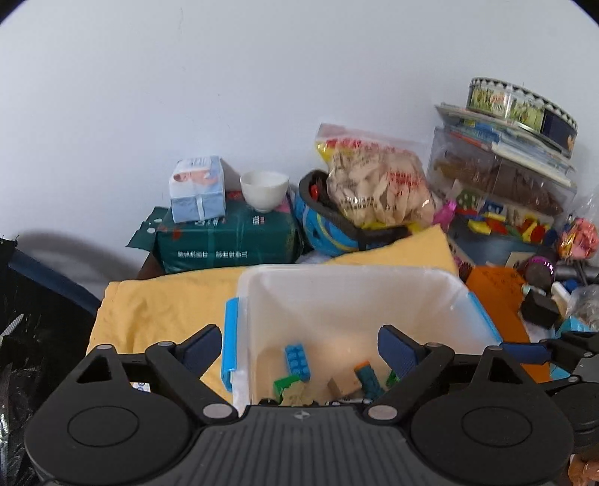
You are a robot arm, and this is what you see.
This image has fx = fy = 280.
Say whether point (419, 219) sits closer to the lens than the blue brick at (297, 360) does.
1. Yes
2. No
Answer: 2
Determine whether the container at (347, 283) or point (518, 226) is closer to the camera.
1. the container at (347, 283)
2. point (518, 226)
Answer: 1
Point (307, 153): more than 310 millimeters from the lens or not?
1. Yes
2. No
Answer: 1
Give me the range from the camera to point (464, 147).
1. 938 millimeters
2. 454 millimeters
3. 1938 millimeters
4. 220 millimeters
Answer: 2
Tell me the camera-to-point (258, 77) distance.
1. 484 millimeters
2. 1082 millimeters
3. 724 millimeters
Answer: 1
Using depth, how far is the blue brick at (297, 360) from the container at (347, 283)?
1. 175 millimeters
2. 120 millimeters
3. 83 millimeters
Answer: 2
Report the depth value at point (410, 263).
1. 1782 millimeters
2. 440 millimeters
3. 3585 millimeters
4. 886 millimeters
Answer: 2
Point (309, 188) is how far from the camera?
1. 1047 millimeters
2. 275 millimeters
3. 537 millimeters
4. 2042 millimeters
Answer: 3
